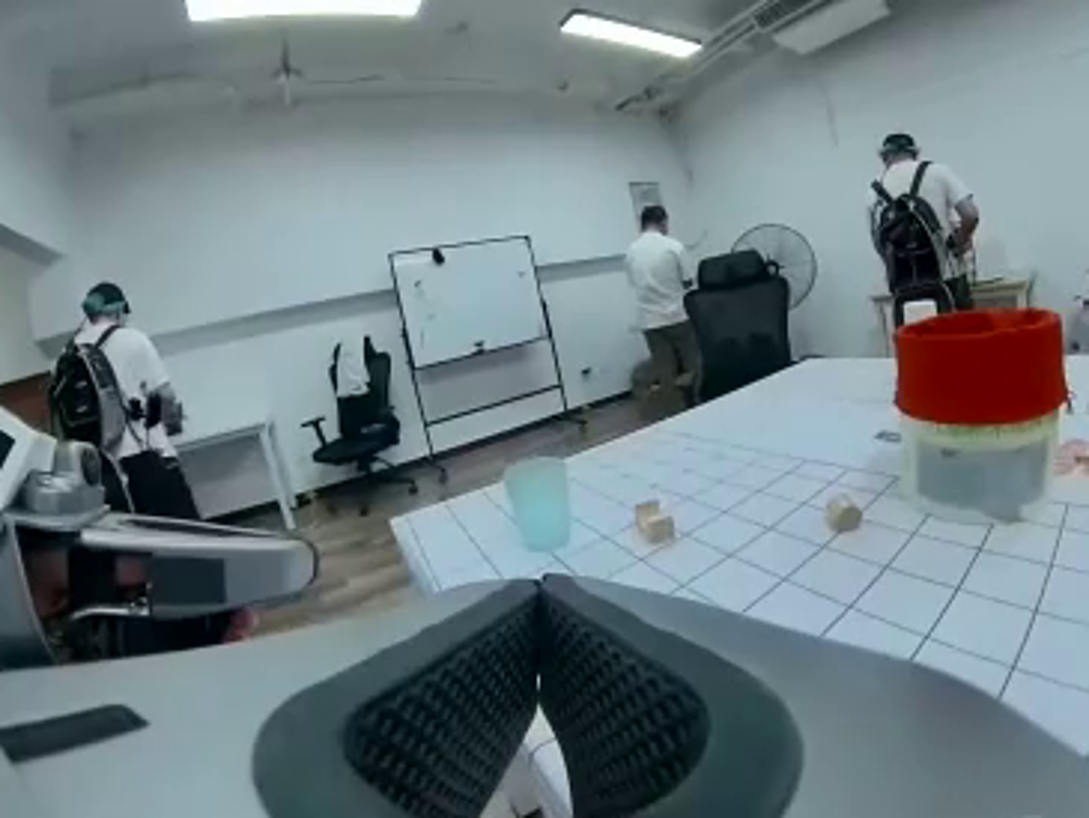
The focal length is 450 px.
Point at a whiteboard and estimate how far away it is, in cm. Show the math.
Position in the image: (469, 300)
Edge pixels: (403, 311), (538, 285)
Apparent size = √((538 − 403)² + (311 − 285)²) = 137 px
Physical size ≈ 114.6 cm
Distance = focal length × physical size ÷ apparent size = 450 × 114.6 ÷ 137 = 376.4 cm
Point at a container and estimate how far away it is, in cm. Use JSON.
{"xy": [535, 485], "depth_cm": 51.1}
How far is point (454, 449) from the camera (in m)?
3.737
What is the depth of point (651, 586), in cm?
40.9
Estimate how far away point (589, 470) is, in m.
0.764
